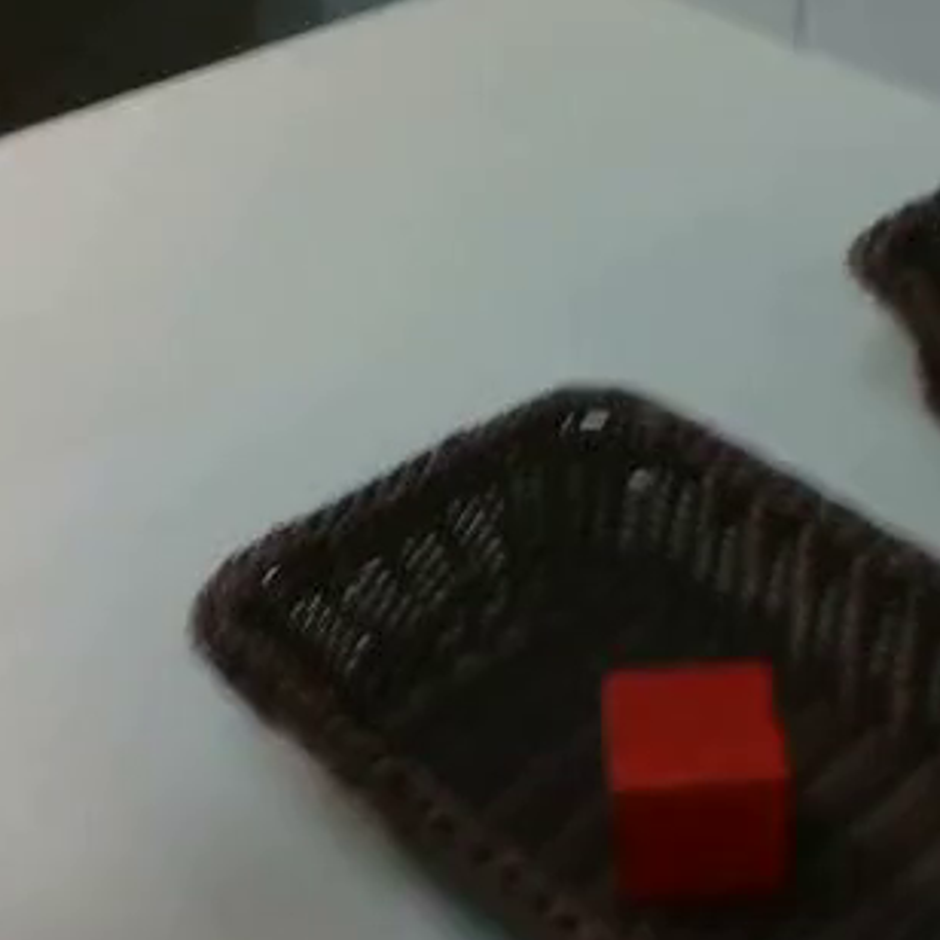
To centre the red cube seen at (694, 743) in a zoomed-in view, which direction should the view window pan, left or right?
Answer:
Right
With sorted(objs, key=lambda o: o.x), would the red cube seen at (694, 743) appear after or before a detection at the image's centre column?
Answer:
After
